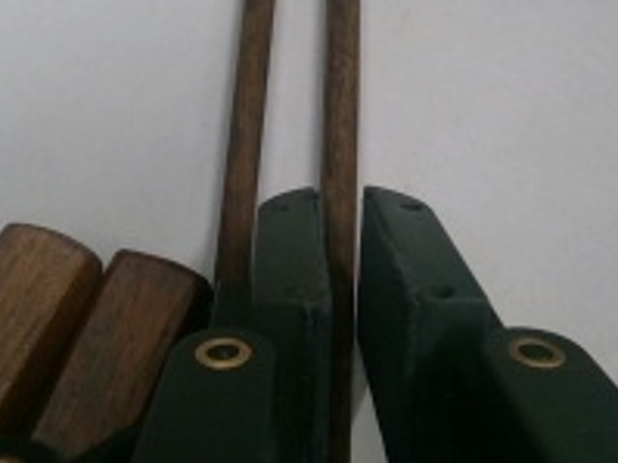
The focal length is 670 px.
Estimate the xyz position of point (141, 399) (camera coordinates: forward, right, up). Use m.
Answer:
(0.094, -0.023, -0.023)

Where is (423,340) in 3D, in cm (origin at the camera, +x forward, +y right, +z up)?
(7.5, 1.2, -1.2)

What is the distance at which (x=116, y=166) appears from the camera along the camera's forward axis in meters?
0.120

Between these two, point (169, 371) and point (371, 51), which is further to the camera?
point (371, 51)

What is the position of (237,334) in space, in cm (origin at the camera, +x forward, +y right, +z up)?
(7.1, -0.8, -1.1)

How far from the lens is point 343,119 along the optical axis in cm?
12.9

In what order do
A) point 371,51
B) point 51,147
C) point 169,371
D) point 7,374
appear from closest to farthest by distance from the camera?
1. point 169,371
2. point 7,374
3. point 51,147
4. point 371,51

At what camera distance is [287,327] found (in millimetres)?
77

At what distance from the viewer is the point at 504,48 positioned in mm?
145

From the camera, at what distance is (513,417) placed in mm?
62

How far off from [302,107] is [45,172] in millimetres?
50

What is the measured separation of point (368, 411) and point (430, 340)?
0.020 meters

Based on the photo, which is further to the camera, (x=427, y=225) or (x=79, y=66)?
(x=79, y=66)

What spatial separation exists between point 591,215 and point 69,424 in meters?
0.098

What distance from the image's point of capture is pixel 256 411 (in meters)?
0.061

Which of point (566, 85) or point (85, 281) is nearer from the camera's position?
point (85, 281)

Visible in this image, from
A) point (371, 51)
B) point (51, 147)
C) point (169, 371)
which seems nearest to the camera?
point (169, 371)

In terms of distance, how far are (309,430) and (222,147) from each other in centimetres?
6.2

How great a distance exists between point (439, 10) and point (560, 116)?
0.035 meters

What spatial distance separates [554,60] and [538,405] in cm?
10.4

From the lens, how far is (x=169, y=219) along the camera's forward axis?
0.383 feet

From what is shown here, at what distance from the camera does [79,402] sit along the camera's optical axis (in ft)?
0.294

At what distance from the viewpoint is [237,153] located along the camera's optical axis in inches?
4.82
